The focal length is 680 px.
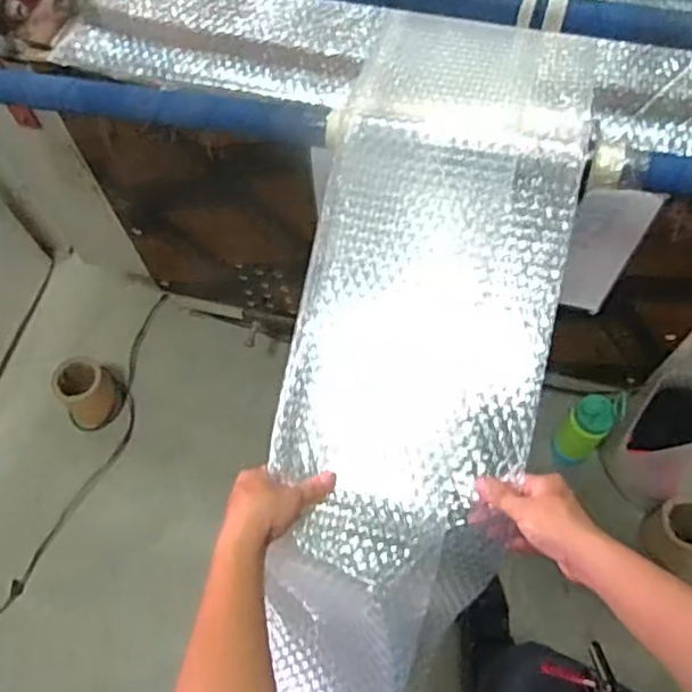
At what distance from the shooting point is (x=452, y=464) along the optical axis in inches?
24.31

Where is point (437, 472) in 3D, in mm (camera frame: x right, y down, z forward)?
(83, 115, 619)

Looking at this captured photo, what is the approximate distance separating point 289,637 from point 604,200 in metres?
0.609

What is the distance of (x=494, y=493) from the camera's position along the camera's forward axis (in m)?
0.597

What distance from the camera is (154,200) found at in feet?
3.690

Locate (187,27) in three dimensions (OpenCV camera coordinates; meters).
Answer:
(-0.198, -0.397, 0.850)

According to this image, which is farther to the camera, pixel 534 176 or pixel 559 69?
pixel 559 69

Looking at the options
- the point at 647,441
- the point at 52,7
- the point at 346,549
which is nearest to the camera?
the point at 346,549

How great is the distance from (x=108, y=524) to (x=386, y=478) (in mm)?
955

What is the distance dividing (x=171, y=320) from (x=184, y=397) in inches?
6.62

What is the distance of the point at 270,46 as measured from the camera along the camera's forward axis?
0.830 meters

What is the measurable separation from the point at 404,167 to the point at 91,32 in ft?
1.580

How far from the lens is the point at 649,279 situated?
0.940 meters

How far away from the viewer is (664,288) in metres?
0.951

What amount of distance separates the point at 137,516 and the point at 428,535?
3.158 ft

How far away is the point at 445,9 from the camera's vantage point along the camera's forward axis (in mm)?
746

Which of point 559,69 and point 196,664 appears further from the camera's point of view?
point 559,69

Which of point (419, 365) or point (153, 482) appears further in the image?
point (153, 482)

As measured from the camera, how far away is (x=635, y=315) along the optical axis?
1023 millimetres

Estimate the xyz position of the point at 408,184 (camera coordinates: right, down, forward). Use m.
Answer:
(0.058, -0.150, 0.633)

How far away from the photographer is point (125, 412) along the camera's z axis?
146.3 cm

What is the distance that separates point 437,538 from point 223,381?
0.927 m

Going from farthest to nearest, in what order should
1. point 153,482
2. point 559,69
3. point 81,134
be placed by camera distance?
point 153,482 → point 81,134 → point 559,69
